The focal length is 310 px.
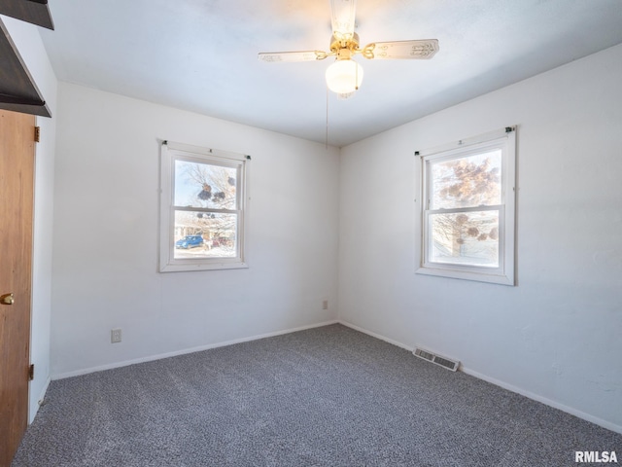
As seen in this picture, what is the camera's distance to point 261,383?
263 centimetres

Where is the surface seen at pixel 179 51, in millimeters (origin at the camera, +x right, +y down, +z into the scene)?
(-956, -1323, 2225)

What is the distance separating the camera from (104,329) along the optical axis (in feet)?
9.29

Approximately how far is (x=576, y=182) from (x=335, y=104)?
2108mm

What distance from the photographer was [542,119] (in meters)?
2.45

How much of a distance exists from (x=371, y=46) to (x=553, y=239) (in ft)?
6.56

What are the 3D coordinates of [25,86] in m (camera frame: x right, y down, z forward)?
(-0.86, -0.44, 0.92)

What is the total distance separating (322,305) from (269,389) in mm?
1892

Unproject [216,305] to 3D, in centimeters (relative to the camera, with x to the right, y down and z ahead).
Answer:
(-107, 82, 345)

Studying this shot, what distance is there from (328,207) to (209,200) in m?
1.70

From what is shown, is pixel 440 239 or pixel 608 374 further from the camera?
pixel 440 239

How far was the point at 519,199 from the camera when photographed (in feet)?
8.46

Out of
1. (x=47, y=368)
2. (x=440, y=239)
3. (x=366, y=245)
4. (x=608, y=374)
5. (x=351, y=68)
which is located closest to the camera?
(x=351, y=68)

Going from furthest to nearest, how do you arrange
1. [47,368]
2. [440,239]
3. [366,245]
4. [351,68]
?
[366,245] > [440,239] > [47,368] > [351,68]

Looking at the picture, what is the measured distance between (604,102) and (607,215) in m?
0.79

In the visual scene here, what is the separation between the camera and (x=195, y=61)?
2.35 m

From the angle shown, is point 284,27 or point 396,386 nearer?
point 284,27

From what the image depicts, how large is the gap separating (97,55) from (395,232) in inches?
127

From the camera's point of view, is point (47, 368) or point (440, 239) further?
point (440, 239)

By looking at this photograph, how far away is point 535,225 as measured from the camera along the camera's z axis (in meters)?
2.48

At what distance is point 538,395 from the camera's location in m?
2.42

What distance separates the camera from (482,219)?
289cm

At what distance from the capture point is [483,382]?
2.70 metres
